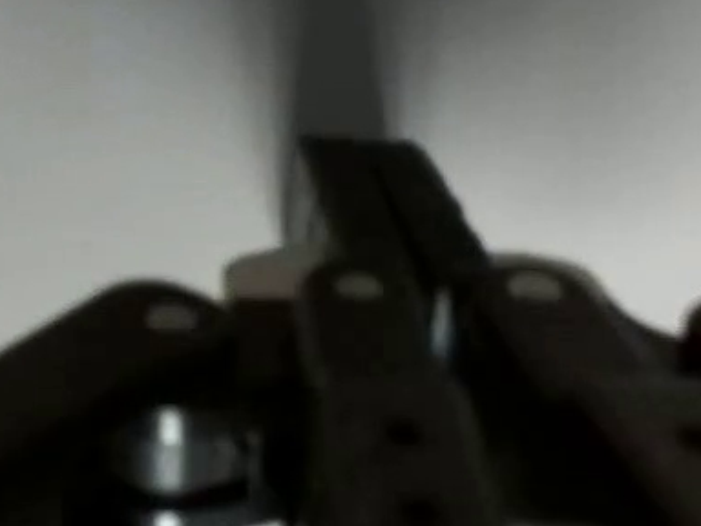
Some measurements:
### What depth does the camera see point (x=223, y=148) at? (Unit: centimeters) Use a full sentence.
Point (x=223, y=148) is at a depth of 17.1 centimeters.

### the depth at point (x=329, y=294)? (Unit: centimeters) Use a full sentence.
Point (x=329, y=294) appears at a camera distance of 12.7 centimeters.

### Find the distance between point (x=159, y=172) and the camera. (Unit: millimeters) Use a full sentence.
Along the camera's viewing axis, point (x=159, y=172) is 171 millimeters out.

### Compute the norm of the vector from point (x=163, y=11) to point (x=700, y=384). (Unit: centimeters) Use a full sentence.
Measured point to point, point (x=163, y=11) and point (x=700, y=384) are 8.3 centimeters apart.

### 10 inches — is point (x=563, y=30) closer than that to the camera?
yes

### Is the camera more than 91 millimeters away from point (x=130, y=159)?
yes

